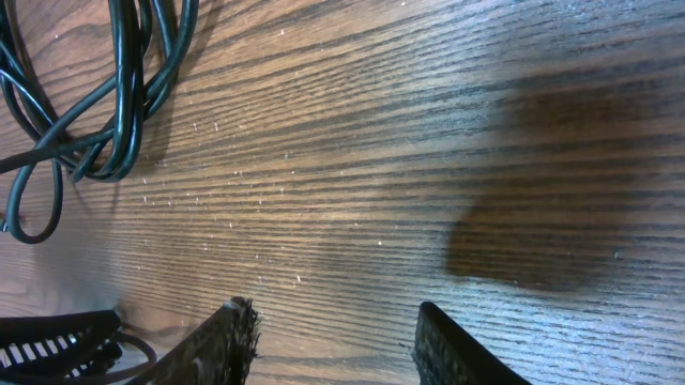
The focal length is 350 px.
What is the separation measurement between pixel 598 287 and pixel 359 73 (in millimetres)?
88

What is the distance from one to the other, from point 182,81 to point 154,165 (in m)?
0.05

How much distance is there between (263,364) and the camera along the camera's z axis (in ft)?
0.56

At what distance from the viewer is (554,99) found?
0.08 meters

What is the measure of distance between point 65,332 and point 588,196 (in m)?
0.27

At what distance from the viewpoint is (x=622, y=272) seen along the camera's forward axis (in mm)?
86

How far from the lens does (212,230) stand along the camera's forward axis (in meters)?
0.16

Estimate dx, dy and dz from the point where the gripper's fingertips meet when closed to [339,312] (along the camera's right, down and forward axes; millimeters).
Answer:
(0, 13, 41)

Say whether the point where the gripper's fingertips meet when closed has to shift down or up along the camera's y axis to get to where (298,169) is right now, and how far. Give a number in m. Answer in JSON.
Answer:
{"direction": "up", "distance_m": 0.043}

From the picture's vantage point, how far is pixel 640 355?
8.9cm

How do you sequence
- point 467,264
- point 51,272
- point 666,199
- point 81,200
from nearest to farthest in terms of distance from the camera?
point 666,199, point 467,264, point 81,200, point 51,272

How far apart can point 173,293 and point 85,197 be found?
0.09 m

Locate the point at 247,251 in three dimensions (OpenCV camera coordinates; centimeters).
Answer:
(-4.0, 2.7, 15.3)

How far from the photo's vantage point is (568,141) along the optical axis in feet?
0.27

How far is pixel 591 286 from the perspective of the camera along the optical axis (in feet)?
0.29

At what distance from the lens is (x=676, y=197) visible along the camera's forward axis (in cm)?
7.7

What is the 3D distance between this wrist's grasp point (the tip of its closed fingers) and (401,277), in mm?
32

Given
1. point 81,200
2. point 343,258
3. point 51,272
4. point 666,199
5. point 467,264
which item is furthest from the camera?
point 51,272

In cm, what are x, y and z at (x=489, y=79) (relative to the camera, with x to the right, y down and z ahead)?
(3.8, -2.8, 8.8)

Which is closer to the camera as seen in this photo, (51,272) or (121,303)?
(121,303)

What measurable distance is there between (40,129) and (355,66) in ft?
0.69

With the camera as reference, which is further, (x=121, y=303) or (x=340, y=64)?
(x=121, y=303)

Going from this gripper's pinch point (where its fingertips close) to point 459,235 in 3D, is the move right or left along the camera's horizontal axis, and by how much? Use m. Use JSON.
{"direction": "right", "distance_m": 0.036}

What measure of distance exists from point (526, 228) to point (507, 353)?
42 millimetres

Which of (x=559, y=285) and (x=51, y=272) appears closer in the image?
(x=559, y=285)

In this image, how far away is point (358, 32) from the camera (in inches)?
3.98

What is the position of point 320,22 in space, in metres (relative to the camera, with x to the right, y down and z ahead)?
(-0.006, -0.052, 0.106)
